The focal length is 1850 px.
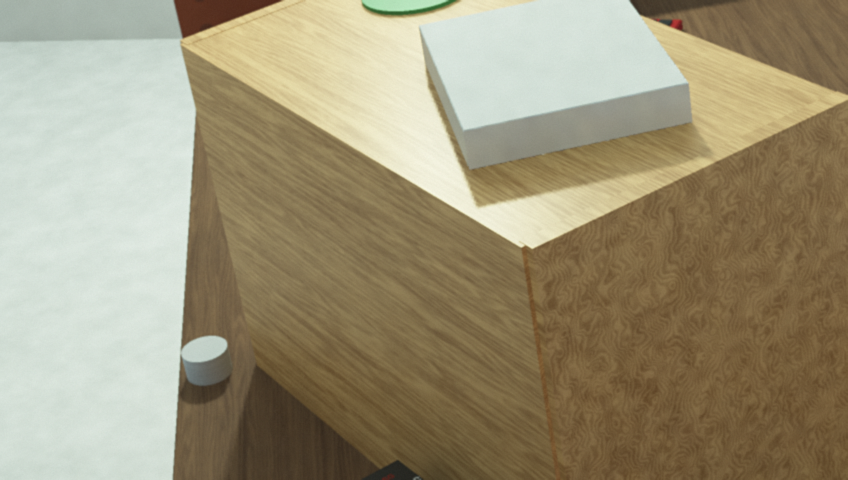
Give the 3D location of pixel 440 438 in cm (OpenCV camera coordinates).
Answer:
(1.3, 15.3, 142.7)

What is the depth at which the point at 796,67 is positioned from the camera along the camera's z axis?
211.3cm

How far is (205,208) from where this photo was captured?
6.685 ft

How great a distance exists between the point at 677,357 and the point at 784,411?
13.1cm

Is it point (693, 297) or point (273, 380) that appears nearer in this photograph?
point (693, 297)

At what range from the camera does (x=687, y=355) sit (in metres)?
1.296

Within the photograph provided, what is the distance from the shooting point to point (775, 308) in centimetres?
132.9

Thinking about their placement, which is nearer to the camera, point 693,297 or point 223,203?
point 693,297

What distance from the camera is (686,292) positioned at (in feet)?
4.178

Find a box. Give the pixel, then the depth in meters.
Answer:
[551, 78], 1.327 meters

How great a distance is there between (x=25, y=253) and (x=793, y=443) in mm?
2400

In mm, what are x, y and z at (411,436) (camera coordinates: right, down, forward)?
(-10, 157, 1476)

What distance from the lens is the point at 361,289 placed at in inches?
56.92

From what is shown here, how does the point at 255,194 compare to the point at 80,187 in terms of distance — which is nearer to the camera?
the point at 255,194

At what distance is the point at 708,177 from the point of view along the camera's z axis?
1247 mm

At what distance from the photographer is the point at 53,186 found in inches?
149.16

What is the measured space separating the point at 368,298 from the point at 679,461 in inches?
10.92

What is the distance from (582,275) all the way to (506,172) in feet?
0.351
